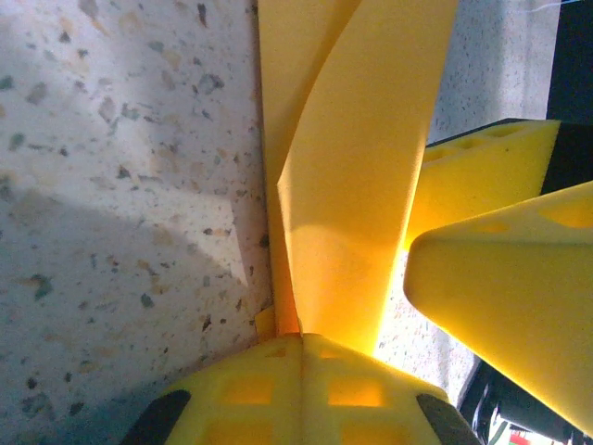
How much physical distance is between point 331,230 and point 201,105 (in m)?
0.042

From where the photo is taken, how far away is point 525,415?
325 millimetres

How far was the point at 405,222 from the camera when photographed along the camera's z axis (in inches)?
4.00

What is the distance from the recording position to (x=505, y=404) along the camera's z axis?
334 mm

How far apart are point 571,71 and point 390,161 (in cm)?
60.4

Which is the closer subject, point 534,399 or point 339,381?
point 339,381

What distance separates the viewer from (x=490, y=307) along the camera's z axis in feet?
0.203

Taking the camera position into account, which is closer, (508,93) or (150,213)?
(150,213)

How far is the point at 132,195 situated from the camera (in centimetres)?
6.0

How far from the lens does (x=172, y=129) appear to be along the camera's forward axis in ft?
0.210

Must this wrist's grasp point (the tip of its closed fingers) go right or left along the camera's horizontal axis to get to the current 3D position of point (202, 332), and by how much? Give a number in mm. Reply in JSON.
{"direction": "left", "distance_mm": 21}

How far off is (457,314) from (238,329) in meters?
0.047

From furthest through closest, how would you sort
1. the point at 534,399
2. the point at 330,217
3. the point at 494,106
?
the point at 534,399, the point at 494,106, the point at 330,217

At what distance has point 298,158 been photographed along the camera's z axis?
0.264ft

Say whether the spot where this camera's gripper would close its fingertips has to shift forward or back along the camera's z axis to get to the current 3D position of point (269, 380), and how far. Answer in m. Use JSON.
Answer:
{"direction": "back", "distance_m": 0.023}

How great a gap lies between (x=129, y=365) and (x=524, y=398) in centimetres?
37.6

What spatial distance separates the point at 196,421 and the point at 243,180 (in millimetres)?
46

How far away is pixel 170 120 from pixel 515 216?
64 mm

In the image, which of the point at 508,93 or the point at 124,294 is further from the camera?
the point at 508,93

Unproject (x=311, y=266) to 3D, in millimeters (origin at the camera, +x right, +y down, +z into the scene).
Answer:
(4, 11, 88)

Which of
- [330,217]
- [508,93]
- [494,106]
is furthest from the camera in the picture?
[508,93]

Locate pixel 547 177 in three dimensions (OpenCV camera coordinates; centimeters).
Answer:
(7.8, -1.4, 11.1)

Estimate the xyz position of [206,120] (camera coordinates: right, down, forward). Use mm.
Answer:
(-17, -20, 69)

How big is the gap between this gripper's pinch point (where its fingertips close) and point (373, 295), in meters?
0.026

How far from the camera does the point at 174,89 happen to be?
0.063 meters

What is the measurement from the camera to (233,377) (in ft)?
0.231

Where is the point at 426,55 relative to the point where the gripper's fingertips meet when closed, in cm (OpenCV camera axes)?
(3.3, -7.8, 0.1)
